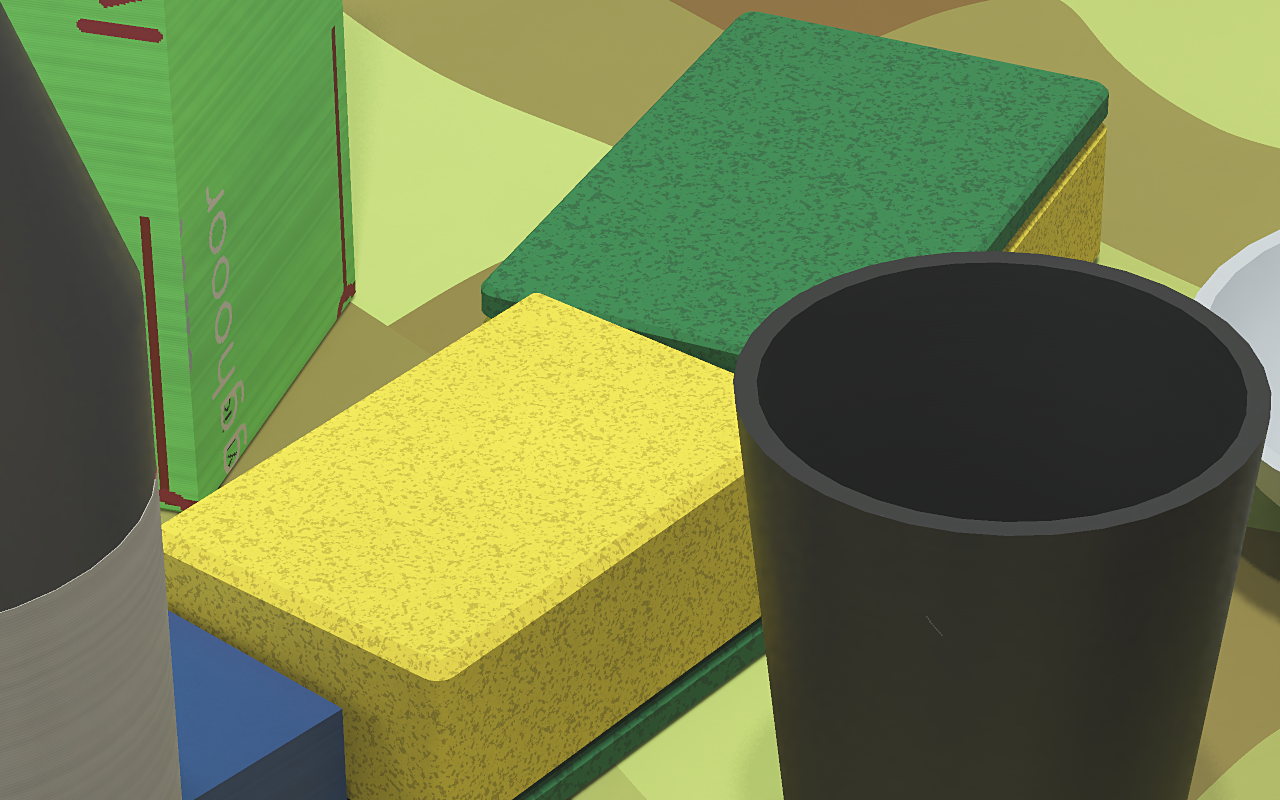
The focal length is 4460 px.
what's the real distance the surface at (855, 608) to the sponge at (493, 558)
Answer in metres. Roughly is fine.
0.09 m.
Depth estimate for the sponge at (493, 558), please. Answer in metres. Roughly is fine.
0.63 m.
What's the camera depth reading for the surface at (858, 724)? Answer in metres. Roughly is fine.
0.56 m.
